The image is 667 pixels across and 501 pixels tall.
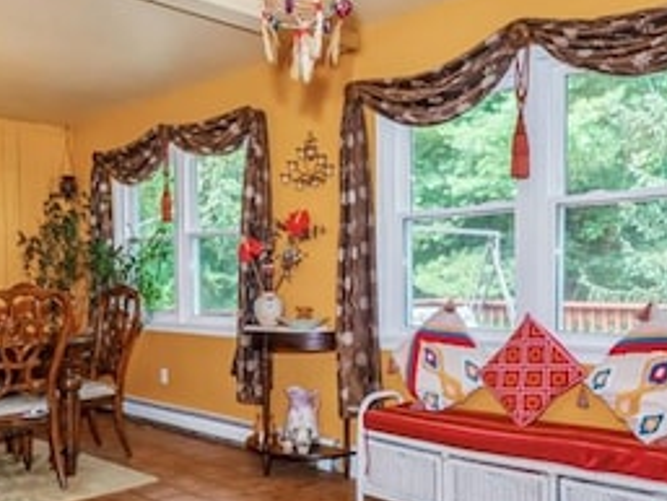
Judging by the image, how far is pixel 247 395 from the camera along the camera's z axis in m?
4.56

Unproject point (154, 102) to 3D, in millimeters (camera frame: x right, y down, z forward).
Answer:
(-1362, -1094, 5711)

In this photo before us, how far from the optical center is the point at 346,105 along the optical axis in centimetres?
414

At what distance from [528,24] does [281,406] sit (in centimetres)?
266

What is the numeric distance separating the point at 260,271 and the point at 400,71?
142cm

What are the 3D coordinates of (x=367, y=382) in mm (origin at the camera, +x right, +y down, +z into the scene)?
(177, 720, 3919)

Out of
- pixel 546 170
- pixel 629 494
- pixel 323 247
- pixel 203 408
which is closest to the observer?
pixel 629 494

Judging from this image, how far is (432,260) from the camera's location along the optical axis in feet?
12.9

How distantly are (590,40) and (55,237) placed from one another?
4.65 metres

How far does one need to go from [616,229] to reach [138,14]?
2593 millimetres

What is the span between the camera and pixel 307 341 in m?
3.94

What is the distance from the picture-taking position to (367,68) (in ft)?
13.7

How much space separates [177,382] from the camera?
544 cm

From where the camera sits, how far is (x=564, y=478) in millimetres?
2810

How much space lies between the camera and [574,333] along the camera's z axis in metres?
3.30

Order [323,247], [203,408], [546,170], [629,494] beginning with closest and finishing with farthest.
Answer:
[629,494] → [546,170] → [323,247] → [203,408]

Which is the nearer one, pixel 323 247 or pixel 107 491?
pixel 107 491

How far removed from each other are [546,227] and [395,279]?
91 centimetres

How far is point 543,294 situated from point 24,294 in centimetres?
244

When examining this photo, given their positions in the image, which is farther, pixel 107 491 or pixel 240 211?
pixel 240 211

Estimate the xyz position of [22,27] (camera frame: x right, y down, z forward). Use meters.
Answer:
(-1.70, -1.20, 4.12)

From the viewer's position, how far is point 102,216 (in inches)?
239
